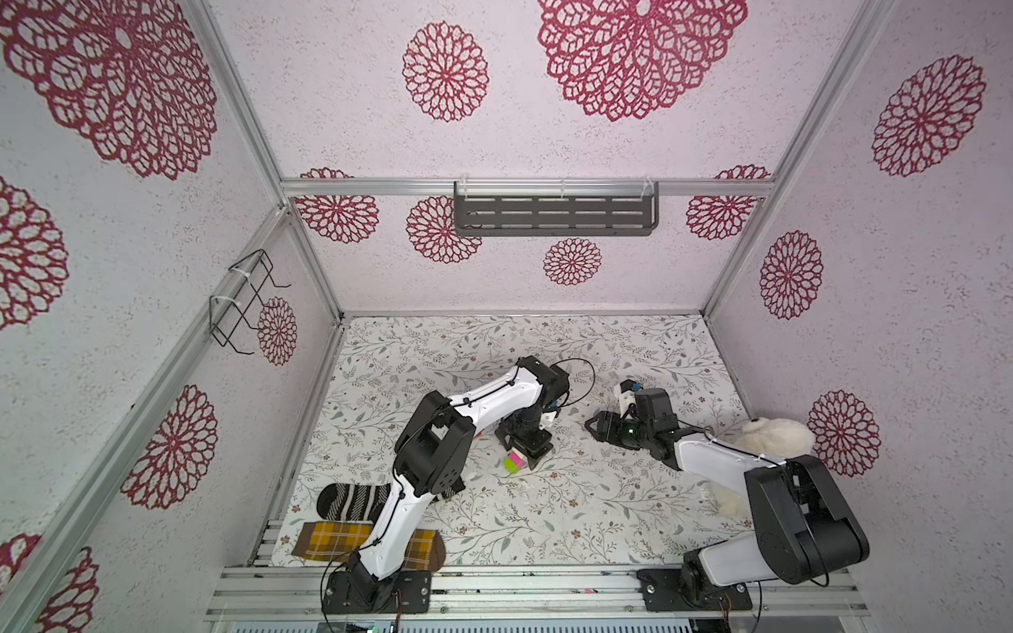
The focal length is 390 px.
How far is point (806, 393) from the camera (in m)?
0.89
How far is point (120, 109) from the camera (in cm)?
57.1
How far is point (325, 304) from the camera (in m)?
1.23
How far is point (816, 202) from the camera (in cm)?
85.5
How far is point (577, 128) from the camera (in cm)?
86.2
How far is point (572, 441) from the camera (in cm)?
96.7
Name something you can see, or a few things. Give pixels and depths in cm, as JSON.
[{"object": "aluminium front rail", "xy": [286, 594], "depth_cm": 76.8}]
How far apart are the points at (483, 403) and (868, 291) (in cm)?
74.9
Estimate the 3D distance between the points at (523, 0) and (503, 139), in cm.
23.5
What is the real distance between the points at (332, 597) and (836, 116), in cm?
138.5
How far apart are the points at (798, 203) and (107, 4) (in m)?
1.30
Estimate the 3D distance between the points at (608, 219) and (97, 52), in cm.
91.6
